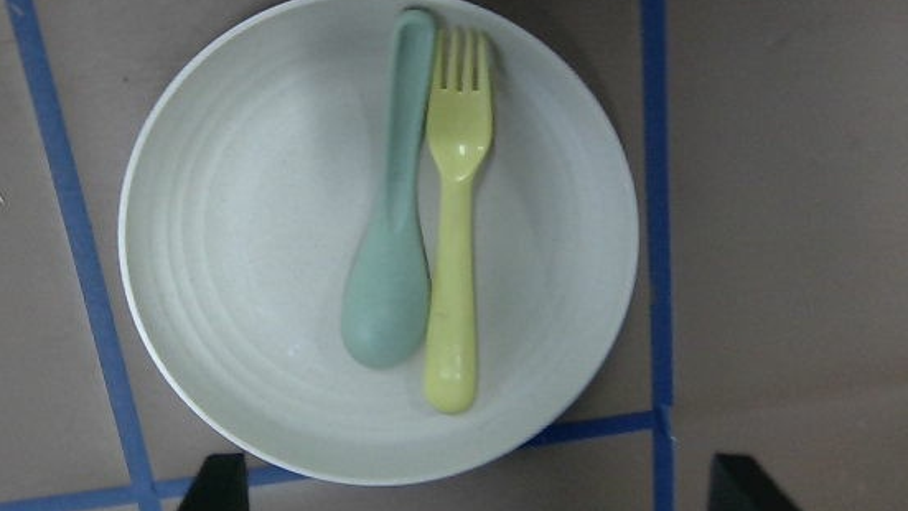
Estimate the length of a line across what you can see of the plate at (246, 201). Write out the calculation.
True size ≈ 20.7 cm
Opposite edges: (119, 235), (636, 235)
Size in the image = 636 − 119 = 517 px
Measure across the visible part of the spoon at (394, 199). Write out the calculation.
True size ≈ 15.2 cm
Opposite edges: (380, 366), (412, 9)
Size in the image = √((412 − 380)² + (366 − 9)²) = 358 px
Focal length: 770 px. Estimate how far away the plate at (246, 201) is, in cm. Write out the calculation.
Depth = focal length × true size / size in the image = 770 × 20.7 / 517 = 30.8 cm
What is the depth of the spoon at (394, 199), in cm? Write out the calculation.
Depth = focal length × true size / size in the image = 770 × 15.2 / 358 = 32.7 cm
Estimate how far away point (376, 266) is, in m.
0.324
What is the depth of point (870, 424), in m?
0.372
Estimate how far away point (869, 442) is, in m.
0.375
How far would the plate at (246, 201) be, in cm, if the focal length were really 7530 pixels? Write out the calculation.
Depth = focal length × true size / size in the image = 7530 × 20.7 / 517 = 301.5 cm
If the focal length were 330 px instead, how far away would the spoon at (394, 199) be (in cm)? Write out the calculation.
Depth = focal length × true size / size in the image = 330 × 15.2 / 358 = 14.0 cm
